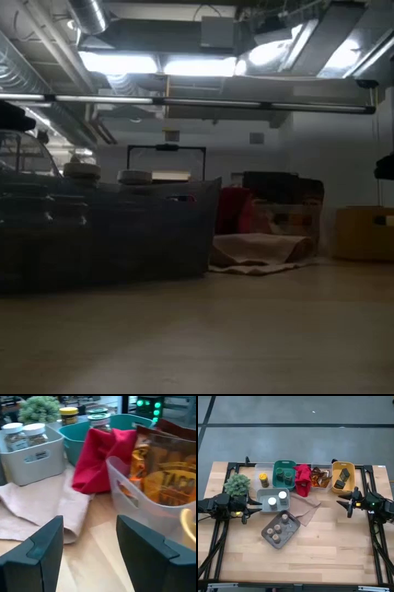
Prompt: With 60 mm more along my pointing direction, would I still be short of the orange-brown packets at pixel x=182, y=478? Write 1 for yes and 0 for no.
Response: 1

Prompt: Determine the vertical component, in the gripper camera image, of the orange-brown packets at pixel x=182, y=478's offset from the gripper's pointing line. Tell me briefly.
Response: 5 mm up.

Prompt: What's the sideways correction so the jaws line up with the orange-brown packets at pixel x=182, y=478? Tell me briefly.
Response: Something like 109 mm right.

